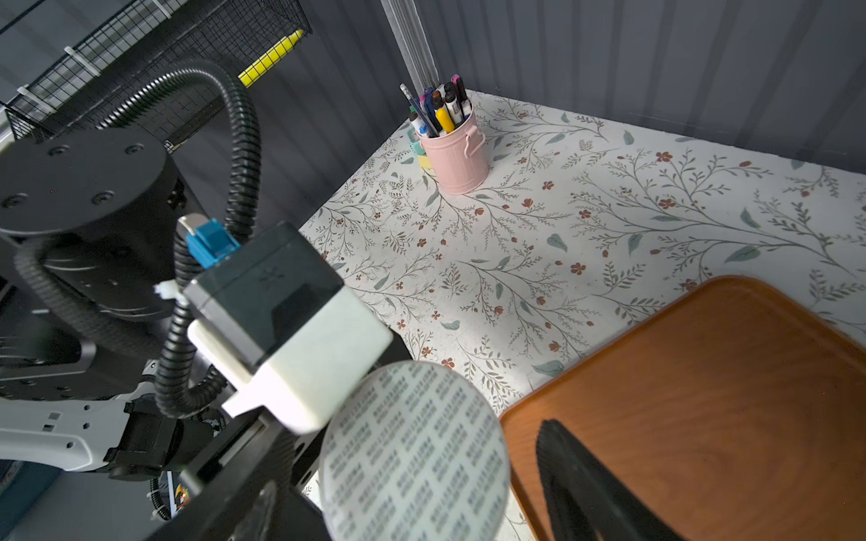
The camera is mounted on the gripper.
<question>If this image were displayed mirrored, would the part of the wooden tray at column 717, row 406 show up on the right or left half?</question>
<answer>Left</answer>
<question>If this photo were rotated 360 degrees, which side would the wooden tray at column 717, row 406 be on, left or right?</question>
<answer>Right</answer>
